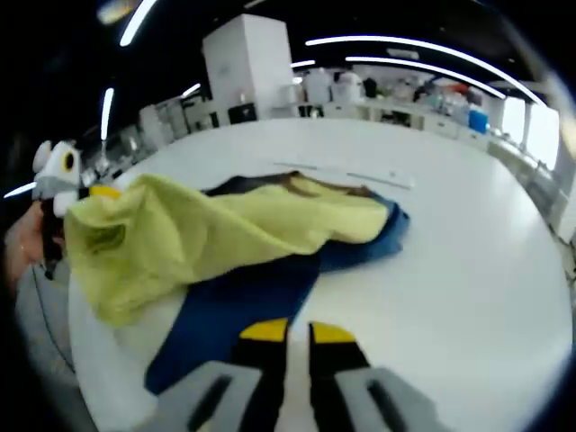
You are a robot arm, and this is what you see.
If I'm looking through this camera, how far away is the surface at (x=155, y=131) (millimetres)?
3762 millimetres
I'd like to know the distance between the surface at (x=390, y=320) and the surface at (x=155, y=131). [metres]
6.253 metres
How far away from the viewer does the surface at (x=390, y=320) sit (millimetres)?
122 millimetres
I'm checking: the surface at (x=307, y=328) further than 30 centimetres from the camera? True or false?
false
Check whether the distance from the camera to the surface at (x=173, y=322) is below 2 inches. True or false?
false
